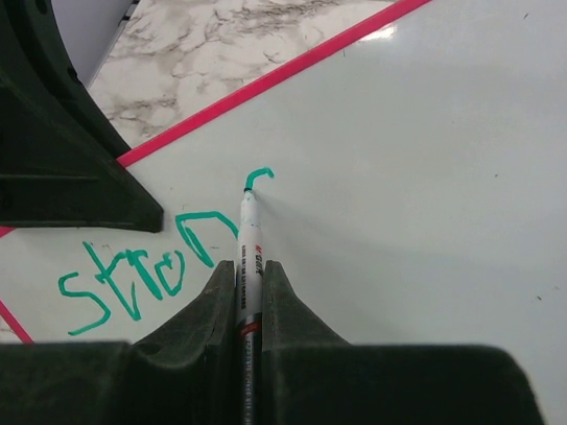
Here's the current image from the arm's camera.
- lens-to-point at (416, 332) distance: 203 mm
- depth reading for the point at (63, 85): 184 mm
- depth at the point at (408, 10): 156 mm
- deeper of the point at (83, 273) and the point at (374, 5): the point at (374, 5)
- the point at (227, 161) z-depth: 183 mm
- direct distance the point at (63, 85)–the point at (416, 332): 205 mm
